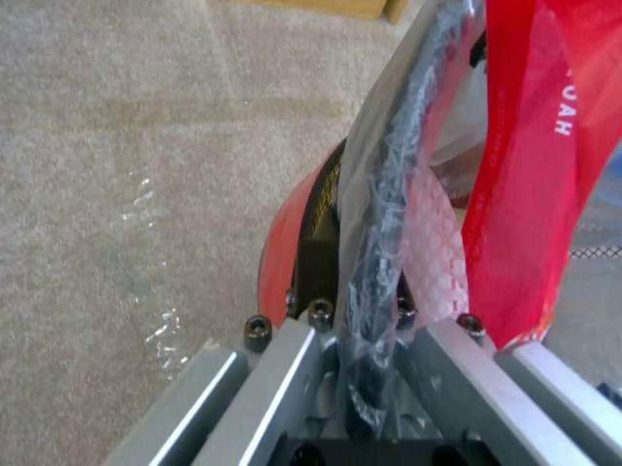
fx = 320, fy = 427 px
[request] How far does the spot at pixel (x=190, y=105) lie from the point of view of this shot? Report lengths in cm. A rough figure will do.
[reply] 55
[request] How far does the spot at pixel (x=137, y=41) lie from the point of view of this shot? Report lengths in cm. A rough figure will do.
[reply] 56
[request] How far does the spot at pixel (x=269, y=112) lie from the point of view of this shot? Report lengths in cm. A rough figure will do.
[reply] 62
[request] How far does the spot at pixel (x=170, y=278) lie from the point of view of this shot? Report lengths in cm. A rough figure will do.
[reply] 42
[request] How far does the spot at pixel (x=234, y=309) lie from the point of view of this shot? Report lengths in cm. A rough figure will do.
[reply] 44
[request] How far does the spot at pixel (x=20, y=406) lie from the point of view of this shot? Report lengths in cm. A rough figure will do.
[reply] 32
